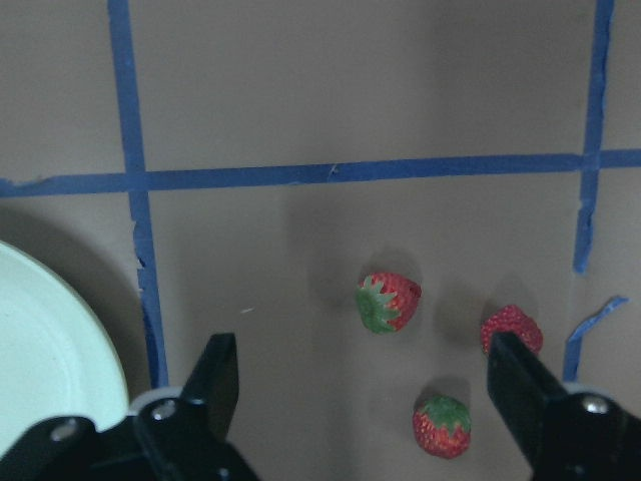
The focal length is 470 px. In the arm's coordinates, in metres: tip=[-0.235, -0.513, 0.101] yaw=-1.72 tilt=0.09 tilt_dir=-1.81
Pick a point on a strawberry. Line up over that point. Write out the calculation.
Strawberry: pixel (388, 298)
Going straight down, the gripper lands at: (337, 272)
Gap right in the picture ≈ 0.023 m
Gap up in the picture ≈ -0.007 m
Picture right, in the arm's axes = (cos(yaw), sin(yaw)) = (cos(-1.72), sin(-1.72)) = (-0.149, -0.989)
Picture up, in the arm's axes = (-sin(yaw), cos(yaw)) = (0.989, -0.149)
Move = gap right · picture right + gap up · picture up = 0.023 · (-0.149, -0.989) + (-0.007) · (0.989, -0.149) = (-0.010, -0.022) m
Target = tip + move = (-0.235, -0.513) + (-0.010, -0.022) = (-0.245, -0.535) m
Distance to move = √((-0.010)² + (-0.022)²) = 0.024 m
Lined up already (within 0.02 m)? 0.024 ≥ 0.02, so no
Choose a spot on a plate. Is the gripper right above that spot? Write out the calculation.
Plate: pixel (61, 370)
Going straight down, the gripper lands at: (337, 272)
Gap right in the picture ≈ -0.148 m
Gap up in the picture ≈ -0.047 m
Picture right, in the arm's axes = (cos(yaw), sin(yaw)) = (cos(-1.72), sin(-1.72)) = (-0.149, -0.989)
Picture up, in the arm's axes = (-sin(yaw), cos(yaw)) = (0.989, -0.149)
Move = gap right · picture right + gap up · picture up = -0.148 · (-0.149, -0.989) + (-0.047) · (0.989, -0.149) = (-0.024, 0.153) m
Target = tip + move = (-0.235, -0.513) + (-0.024, 0.153) = (-0.259, -0.360) m
Distance to move = √((-0.024)² + 0.153²) = 0.155 m
Lined up (within 0.02 m)? 0.155 ≥ 0.02, so no
